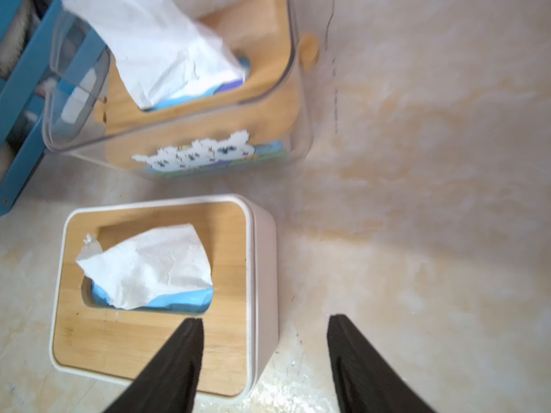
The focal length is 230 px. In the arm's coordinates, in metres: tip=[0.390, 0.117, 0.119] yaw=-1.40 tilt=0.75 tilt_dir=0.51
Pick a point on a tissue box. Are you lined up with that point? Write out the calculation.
Tissue box: at (105, 341)
Spot straight below the gripper: (301, 297)
Error right in the image ~ -0.138 m
Error up in the image ~ -0.028 m
Image right, in the arm's axes = (cos(yaw), sin(yaw)) = (cos(-1.40), sin(-1.40)) = (0.170, -0.985)
Image up, in the arm's axes = (-sin(yaw), cos(yaw)) = (0.985, 0.170)
Move = error right * image right + error up * image up = -0.138 * (0.170, -0.985) + (-0.028) * (0.985, 0.170) = (-0.051, 0.131) m
Goal = tip + move = (0.390, 0.117) + (-0.051, 0.131) = (0.339, 0.248) m
Length of the move = sqrt((-0.051)**2 + 0.131**2) = 0.141 m
Lined up (within 0.02 m)? 0.141 >= 0.02, so no
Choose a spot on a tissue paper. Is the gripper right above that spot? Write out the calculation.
Tissue paper: at (158, 263)
Spot straight below the gripper: (301, 297)
Error right in the image ~ -0.076 m
Error up in the image ~ 0.026 m
Image right, in the arm's axes = (cos(yaw), sin(yaw)) = (cos(-1.40), sin(-1.40)) = (0.170, -0.985)
Image up, in the arm's axes = (-sin(yaw), cos(yaw)) = (0.985, 0.170)
Move = error right * image right + error up * image up = -0.076 * (0.170, -0.985) + 0.026 * (0.985, 0.170) = (0.013, 0.079) m
Goal = tip + move = (0.390, 0.117) + (0.013, 0.079) = (0.403, 0.196) m
Length of the move = sqrt(0.013**2 + 0.079**2) = 0.080 m
Lined up (within 0.02 m)? 0.080 >= 0.02, so no
